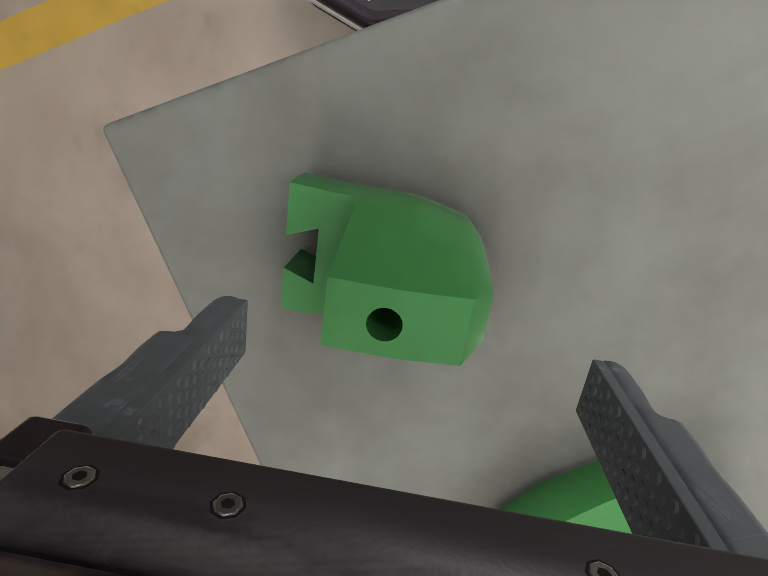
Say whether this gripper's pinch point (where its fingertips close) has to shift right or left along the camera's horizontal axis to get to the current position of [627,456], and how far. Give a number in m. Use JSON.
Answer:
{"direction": "right", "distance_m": 0.051}

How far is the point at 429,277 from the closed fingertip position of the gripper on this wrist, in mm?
37

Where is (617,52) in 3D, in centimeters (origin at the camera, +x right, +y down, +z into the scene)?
(11.1, -11.2, 23.6)

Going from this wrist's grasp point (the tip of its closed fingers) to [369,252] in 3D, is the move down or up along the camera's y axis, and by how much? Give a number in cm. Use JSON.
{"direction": "up", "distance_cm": 3.6}

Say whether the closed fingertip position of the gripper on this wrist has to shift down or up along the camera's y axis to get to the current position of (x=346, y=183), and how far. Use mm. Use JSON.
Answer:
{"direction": "up", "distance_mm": 77}

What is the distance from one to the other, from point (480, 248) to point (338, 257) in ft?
0.246

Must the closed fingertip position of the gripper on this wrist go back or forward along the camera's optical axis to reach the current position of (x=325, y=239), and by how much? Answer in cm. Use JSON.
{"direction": "forward", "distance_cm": 8.2}

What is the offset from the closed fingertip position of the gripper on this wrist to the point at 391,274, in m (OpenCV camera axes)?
(-0.007, -0.027, 0.023)

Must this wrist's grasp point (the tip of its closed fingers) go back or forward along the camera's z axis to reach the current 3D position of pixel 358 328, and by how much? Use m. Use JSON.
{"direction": "forward", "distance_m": 0.023}

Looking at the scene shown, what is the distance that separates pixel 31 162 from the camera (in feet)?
3.668

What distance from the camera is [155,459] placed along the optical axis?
0.238 ft

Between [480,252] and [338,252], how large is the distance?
0.226ft

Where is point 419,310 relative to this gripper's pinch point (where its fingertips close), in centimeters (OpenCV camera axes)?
(0.4, -1.4, 2.0)

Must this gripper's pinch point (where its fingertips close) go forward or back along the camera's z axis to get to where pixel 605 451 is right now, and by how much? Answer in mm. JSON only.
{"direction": "back", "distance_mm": 26}

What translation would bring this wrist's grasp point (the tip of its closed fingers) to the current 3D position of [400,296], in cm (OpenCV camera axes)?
(-0.4, -1.9, 1.8)

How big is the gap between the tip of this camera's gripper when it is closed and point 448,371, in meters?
0.147

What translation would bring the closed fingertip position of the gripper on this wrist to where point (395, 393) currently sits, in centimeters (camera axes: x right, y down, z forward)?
(-0.2, 4.4, 15.0)

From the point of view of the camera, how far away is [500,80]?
245 mm

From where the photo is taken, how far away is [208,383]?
137 mm

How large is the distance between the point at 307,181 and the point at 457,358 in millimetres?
116
